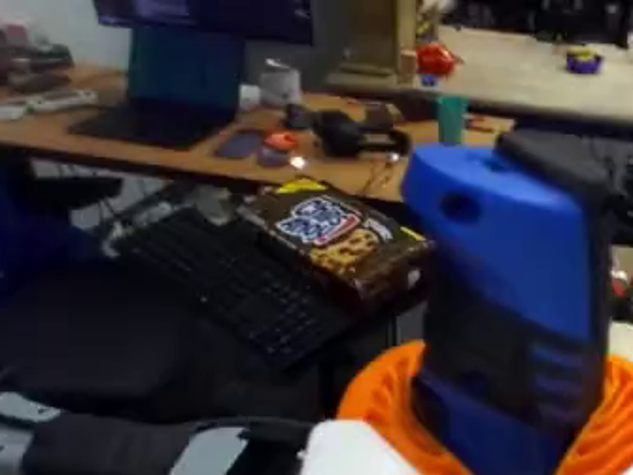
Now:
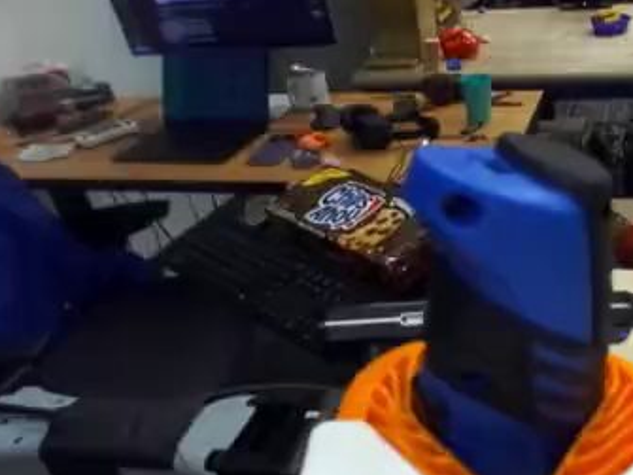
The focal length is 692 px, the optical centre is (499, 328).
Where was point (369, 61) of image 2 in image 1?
[344, 63]
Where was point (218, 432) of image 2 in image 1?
[209, 464]
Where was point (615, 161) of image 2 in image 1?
hidden
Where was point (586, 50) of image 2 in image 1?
[558, 85]
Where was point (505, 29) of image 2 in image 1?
[481, 52]
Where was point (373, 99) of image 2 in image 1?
[345, 105]
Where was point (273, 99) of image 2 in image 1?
[244, 90]
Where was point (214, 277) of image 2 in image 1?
[175, 275]
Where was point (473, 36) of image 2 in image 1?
[450, 55]
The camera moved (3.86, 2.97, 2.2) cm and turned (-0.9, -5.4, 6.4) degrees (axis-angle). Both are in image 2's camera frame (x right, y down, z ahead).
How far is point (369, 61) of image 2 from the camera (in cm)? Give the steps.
In image 1: (344, 63)
Lens distortion: small
With the camera's turn undone = (344, 63) rotated by (0.9, 5.4, -6.4) degrees = (382, 71)
Shift in x = 382 − 369 = 13 px
Pixels from centre = 382 − 499 = -117 px
Depth = (focal length × move right − pixels from centre × move ahead) / shift = (692 × 3.86 − (-117) × 2.2) / 13 = (2671.12 − (-257.4)) / 13 = 2928.52 / 13 = 225.3 cm
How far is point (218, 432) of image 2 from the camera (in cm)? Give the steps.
In image 1: (209, 464)
Lens distortion: small
With the camera's turn undone = (209, 464) rotated by (0.9, 5.4, -6.4) degrees = (299, 475)
Shift in x = 299 − 218 = 81 px
Pixels from centre = 299 − 499 = -200 px
Depth = (focal length × move right − pixels from centre × move ahead) / shift = (692 × 3.86 − (-200) × 2.2) / 81 = (2671.12 − (-440)) / 81 = 3111.12 / 81 = 38.4 cm
